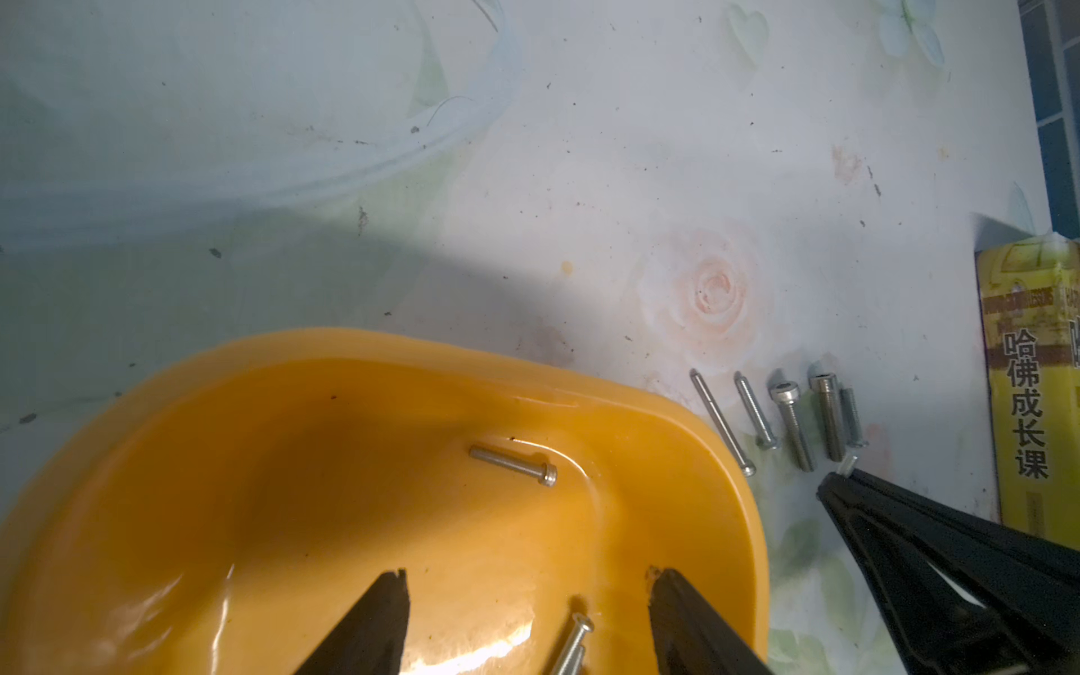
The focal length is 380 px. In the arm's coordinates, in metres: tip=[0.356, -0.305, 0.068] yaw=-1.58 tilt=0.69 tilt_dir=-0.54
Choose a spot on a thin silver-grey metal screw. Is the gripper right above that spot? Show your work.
Thin silver-grey metal screw: pixel (541, 472)
Spot straight below the gripper: (475, 520)
Gap right in the picture: about 0.027 m
Gap up in the picture: about 0.015 m
Picture right, in the arm's axes = (cos(yaw), sin(yaw)) = (cos(-1.58), sin(-1.58)) = (-0.009, -1.000)
Picture up, in the arm's axes = (-sin(yaw), cos(yaw)) = (1.000, -0.009)
Move = gap right * picture right + gap up * picture up = 0.027 * (-0.009, -1.000) + 0.015 * (1.000, -0.009) = (0.015, -0.027) m
New position = tip + move = (0.356, -0.305) + (0.015, -0.027) = (0.371, -0.332) m
Length of the move = sqrt(0.015^2 + (-0.027)^2) = 0.031 m
Lined up (within 0.02 m)? 0.031 >= 0.02, so no
